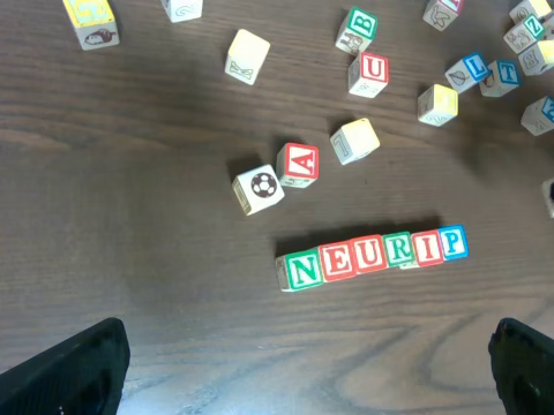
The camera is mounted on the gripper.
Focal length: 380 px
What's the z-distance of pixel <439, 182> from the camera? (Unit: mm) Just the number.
388

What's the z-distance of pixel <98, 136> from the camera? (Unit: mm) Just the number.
311

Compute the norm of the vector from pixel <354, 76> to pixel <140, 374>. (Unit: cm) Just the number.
31.9

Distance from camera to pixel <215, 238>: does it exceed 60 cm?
no

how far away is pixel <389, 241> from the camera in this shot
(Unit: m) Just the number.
0.324

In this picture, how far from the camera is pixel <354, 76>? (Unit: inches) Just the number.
14.4

